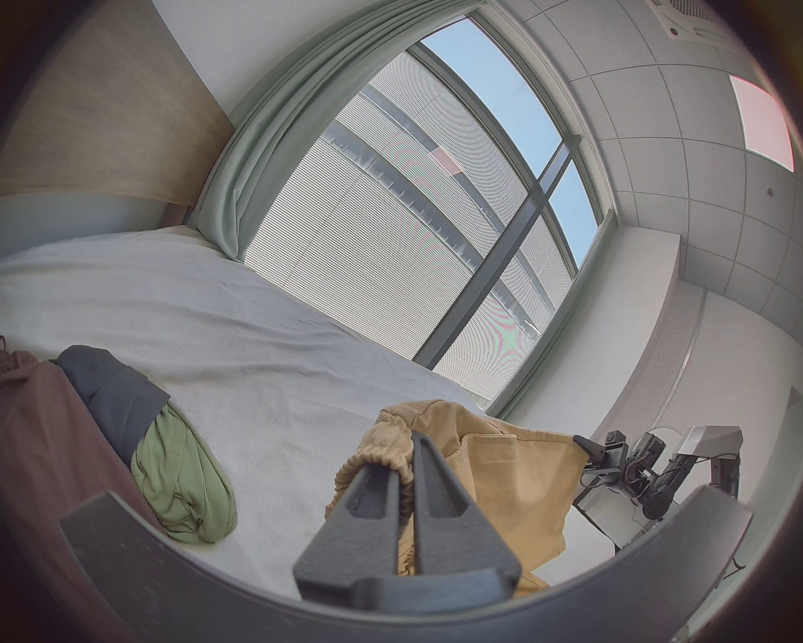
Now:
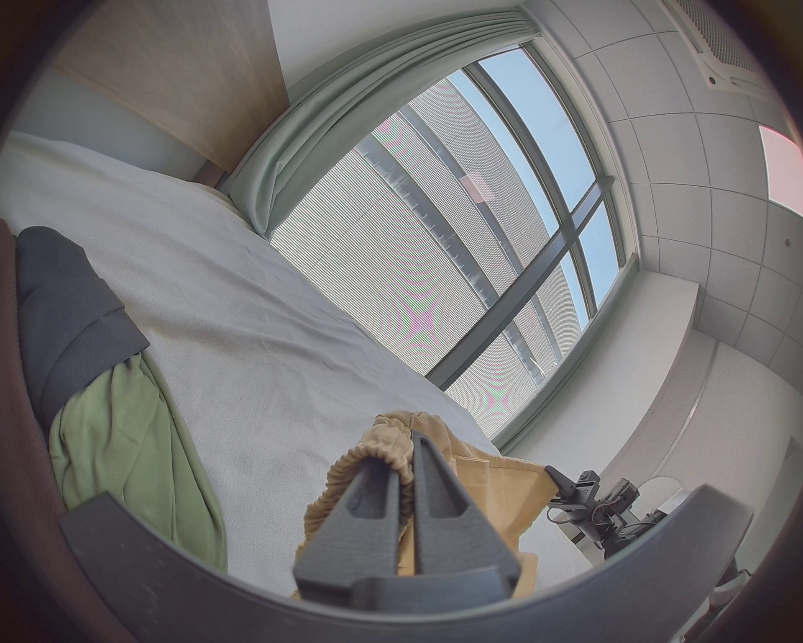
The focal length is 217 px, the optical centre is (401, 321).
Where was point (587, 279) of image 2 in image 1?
[563, 240]
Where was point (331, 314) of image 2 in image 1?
[311, 318]
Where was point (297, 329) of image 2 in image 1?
[275, 346]
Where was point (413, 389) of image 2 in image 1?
[394, 375]
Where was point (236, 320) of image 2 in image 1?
[223, 356]
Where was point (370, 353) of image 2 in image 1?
[350, 348]
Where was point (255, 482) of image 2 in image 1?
[251, 468]
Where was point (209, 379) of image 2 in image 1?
[212, 407]
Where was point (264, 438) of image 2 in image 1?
[255, 439]
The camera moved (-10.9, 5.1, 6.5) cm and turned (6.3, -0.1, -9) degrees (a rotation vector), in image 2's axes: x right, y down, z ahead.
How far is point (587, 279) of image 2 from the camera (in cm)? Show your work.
Same point in image 1: (563, 240)
Lens distortion: too large to triangulate
Depth ≈ 164.0 cm
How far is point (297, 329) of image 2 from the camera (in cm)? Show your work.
Same point in image 1: (275, 346)
Lens distortion: too large to triangulate
Depth ≈ 42.7 cm
